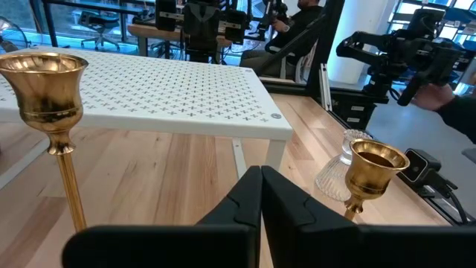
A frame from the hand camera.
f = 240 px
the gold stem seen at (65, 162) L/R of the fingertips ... left
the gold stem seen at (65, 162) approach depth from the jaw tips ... 2 cm
